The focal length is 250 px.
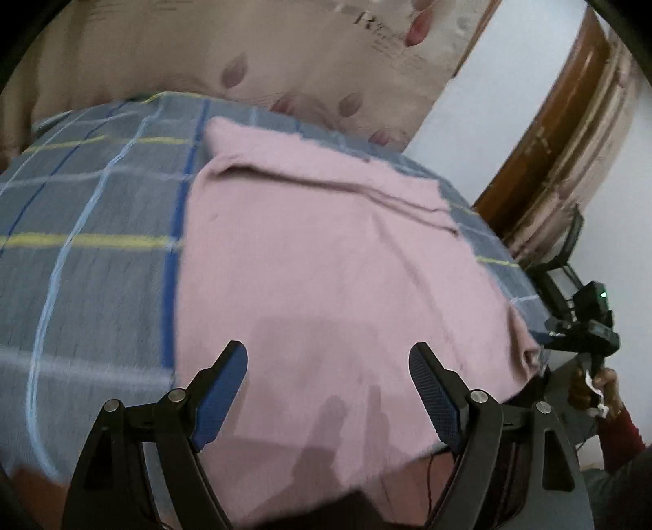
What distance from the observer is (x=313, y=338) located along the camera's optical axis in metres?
0.167

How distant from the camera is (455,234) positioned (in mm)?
420

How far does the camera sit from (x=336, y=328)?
0.180 meters

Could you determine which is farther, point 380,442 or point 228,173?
point 228,173

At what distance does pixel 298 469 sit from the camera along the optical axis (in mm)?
106

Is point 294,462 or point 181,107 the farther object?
point 181,107

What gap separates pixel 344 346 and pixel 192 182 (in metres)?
0.226

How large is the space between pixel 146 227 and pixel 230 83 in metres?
0.450

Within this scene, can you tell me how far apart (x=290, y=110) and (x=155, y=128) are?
1.059 ft

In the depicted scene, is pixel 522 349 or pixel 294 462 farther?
pixel 522 349

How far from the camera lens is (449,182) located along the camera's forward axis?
2.634 feet

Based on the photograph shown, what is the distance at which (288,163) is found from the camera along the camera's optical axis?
303mm

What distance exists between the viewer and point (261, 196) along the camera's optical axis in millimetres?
252

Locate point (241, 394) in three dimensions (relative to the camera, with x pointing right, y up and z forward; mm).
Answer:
(-48, -67, 123)

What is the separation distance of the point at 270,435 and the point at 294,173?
280 mm

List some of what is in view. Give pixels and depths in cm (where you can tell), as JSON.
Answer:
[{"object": "pink garment", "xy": [326, 265], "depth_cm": 22.2}, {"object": "bed", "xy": [94, 253]}]

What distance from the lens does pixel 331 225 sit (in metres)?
0.267

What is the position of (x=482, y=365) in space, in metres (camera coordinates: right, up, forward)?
(0.167, -0.097, 0.219)
